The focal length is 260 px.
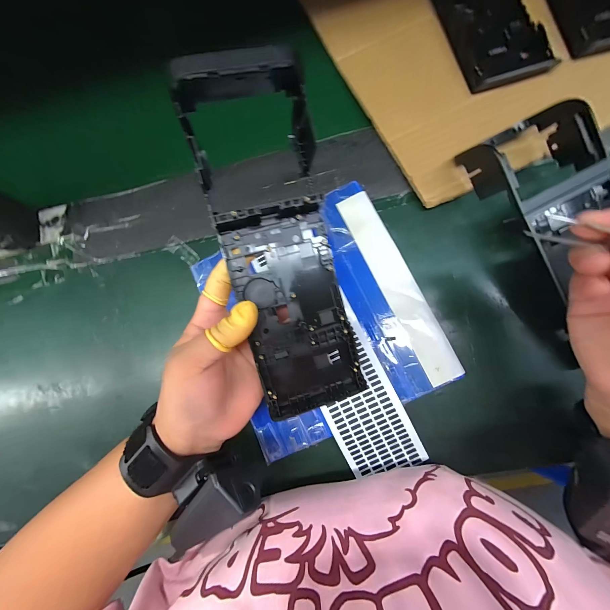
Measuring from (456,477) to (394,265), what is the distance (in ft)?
0.57

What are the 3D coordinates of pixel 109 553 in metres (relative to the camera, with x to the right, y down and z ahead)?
(-0.147, 0.187, 0.194)

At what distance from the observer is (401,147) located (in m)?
0.26

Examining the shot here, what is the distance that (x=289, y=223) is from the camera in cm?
18.6

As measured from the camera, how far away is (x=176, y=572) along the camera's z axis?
20.8 centimetres

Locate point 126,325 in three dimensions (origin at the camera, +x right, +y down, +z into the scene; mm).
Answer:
(-189, 22, 274)

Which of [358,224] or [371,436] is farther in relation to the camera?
[358,224]

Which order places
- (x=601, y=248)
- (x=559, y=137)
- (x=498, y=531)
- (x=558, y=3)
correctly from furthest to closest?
(x=558, y=3)
(x=559, y=137)
(x=498, y=531)
(x=601, y=248)

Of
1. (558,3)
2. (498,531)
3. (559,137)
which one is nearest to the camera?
(498,531)

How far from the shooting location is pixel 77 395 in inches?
10.51

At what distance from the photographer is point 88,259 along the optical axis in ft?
0.94

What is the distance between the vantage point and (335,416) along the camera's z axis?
8.98 inches

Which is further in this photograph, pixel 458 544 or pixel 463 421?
pixel 463 421

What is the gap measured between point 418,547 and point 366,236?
0.752 feet

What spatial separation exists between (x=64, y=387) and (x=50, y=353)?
43 mm

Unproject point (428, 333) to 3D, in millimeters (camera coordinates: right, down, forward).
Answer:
(111, 25, 231)

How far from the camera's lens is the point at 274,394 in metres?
0.19

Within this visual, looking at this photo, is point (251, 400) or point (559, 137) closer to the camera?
point (251, 400)

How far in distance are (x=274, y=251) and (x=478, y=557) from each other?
219mm

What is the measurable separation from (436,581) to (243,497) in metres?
0.12

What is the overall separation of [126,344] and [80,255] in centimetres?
11.6

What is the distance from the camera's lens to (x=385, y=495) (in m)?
0.18

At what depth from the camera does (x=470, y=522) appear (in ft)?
0.52
